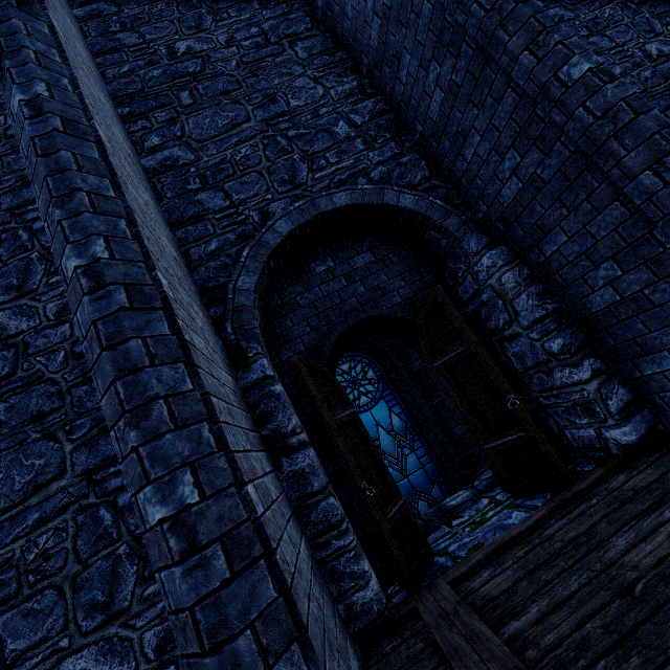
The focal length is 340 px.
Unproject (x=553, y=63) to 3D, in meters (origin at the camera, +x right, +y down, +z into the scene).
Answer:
(1.87, -2.33, 2.87)

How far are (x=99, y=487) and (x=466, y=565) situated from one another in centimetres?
356

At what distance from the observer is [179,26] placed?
5.45 metres

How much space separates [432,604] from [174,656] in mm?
2229

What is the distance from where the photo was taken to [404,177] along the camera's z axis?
4.60 metres

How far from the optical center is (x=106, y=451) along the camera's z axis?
333cm

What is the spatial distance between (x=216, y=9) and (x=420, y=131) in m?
4.25

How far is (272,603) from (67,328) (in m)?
3.70

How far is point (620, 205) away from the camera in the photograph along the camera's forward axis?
285 cm

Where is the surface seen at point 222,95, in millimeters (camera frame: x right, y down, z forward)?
(-1673, -3556, 4980)

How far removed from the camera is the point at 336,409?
155 inches

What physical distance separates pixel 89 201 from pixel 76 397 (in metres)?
2.31

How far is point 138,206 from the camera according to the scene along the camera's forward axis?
2.73 m

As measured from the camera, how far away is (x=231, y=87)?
5.04 meters

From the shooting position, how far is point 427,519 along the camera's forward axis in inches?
183

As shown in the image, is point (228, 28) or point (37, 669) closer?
point (37, 669)

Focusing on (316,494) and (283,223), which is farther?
(283,223)

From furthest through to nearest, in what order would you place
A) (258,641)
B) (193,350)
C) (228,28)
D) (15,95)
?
(228,28) → (15,95) → (193,350) → (258,641)

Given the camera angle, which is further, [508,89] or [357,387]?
[357,387]

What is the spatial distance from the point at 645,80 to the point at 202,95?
7.06 m

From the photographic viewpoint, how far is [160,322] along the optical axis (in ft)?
6.59

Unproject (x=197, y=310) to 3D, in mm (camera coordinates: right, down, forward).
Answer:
(-1277, -228, 3107)

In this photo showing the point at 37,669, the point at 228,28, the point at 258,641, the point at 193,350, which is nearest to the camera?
the point at 258,641
